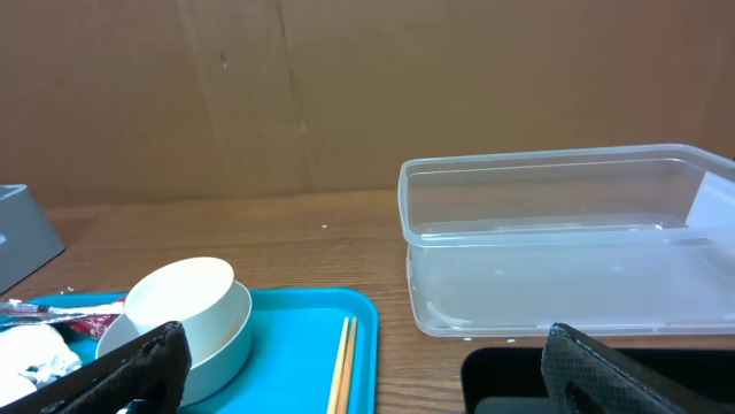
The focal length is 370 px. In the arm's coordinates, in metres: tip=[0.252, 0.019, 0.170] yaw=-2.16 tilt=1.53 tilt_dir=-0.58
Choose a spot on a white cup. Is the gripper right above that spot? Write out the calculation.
White cup: pixel (185, 293)
Going straight down, the gripper lands: below the image
Offset right in the image ≈ -0.150 m
Offset up in the image ≈ 0.156 m
Image right, in the arm's axes = (cos(yaw), sin(yaw)) = (cos(-2.16), sin(-2.16)) = (-0.556, -0.831)
Image up, in the arm's axes = (-sin(yaw), cos(yaw)) = (0.831, -0.556)
Move = offset right × image right + offset up × image up = -0.150 × (-0.556, -0.831) + 0.156 × (0.831, -0.556) = (0.213, 0.038) m
New position = tip + move = (0.252, 0.019) + (0.213, 0.038) = (0.465, 0.057) m
Distance to move = √(0.213² + 0.038²) = 0.216 m
Lined up (within 0.02 m)? 0.216 ≥ 0.02, so no
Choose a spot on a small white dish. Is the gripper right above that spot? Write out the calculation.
Small white dish: pixel (213, 373)
Going straight down, the gripper lands: below the image
Offset right in the image ≈ -0.132 m
Offset up in the image ≈ 0.126 m
Image right, in the arm's axes = (cos(yaw), sin(yaw)) = (cos(-2.16), sin(-2.16)) = (-0.556, -0.831)
Image up, in the arm's axes = (-sin(yaw), cos(yaw)) = (0.831, -0.556)
Move = offset right × image right + offset up × image up = -0.132 × (-0.556, -0.831) + 0.126 × (0.831, -0.556) = (0.178, 0.040) m
New position = tip + move = (0.252, 0.019) + (0.178, 0.040) = (0.430, 0.059) m
Distance to move = √(0.178² + 0.040²) = 0.182 m
Lined up (within 0.02 m)? 0.182 ≥ 0.02, so no
